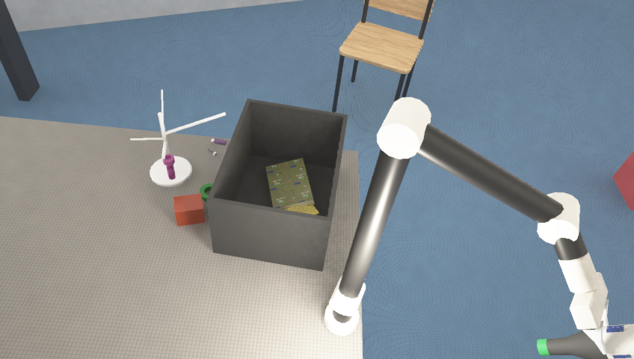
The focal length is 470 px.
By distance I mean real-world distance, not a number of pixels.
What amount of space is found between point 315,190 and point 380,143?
2.524 feet

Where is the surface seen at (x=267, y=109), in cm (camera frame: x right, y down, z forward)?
(-14.7, -20.6, 137.8)

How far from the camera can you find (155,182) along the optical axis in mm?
1398

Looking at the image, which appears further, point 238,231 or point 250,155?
point 250,155

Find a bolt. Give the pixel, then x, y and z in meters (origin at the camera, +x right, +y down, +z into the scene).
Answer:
(170, 165), at (-0.404, -0.038, 1.285)

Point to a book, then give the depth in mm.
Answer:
[289,185], 1382 mm

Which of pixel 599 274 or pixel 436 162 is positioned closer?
pixel 436 162

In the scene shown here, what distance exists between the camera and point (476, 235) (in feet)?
8.168

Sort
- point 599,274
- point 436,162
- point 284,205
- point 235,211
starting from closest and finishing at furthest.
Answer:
point 436,162, point 599,274, point 235,211, point 284,205

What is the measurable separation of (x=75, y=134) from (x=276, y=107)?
2.247 feet

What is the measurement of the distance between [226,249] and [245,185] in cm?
25.3

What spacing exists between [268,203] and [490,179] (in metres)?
0.784

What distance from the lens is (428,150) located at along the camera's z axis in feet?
2.269

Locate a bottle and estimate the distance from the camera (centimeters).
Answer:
(588, 347), 82.3 centimeters

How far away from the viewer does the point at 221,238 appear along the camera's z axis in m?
1.207

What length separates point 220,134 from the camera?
2836mm

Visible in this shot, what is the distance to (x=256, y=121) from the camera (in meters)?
1.418

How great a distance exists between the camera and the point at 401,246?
2.398 m

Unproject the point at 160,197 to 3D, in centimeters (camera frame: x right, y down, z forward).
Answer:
(-46.1, 5.2, 137.5)

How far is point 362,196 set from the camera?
2.606m

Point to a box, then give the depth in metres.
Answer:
[189, 209], 1.275 metres
